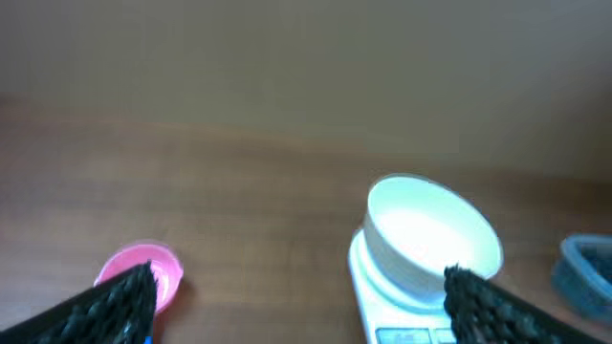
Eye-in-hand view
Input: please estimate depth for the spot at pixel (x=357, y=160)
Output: 64.2 centimeters.
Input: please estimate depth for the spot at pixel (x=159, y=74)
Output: 55.3 centimeters.
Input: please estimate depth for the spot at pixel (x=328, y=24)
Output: 52.6 centimeters.
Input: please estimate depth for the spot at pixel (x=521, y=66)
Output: 60.4 centimeters.
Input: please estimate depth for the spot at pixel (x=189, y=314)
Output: 32.3 centimeters.
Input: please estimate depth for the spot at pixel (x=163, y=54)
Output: 53.3 centimeters.
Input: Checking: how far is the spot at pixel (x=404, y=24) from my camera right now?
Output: 53.5 centimeters.
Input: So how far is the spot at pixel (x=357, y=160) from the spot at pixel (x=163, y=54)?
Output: 40.8 centimeters.
